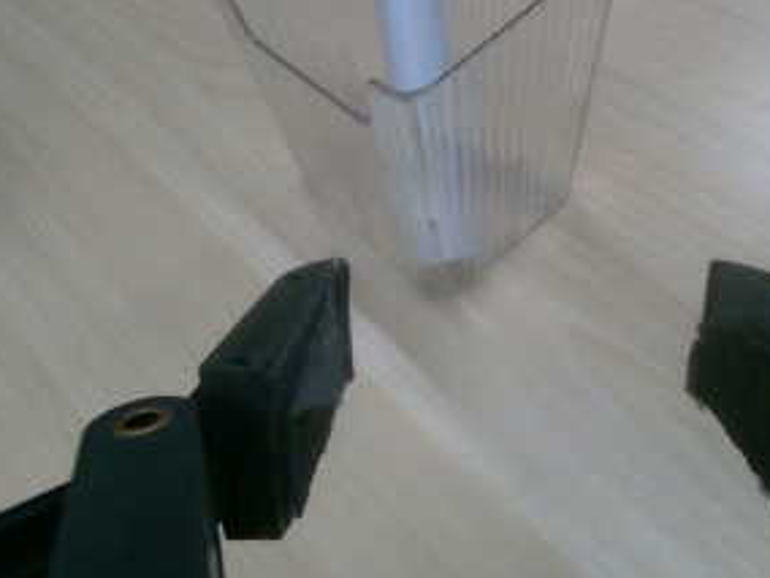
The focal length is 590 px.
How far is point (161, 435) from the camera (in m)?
0.06
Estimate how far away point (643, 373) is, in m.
0.21
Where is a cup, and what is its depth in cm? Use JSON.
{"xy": [440, 109], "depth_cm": 15.3}
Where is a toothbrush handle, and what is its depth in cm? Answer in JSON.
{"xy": [408, 4], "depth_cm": 19.5}
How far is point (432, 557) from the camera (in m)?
0.18
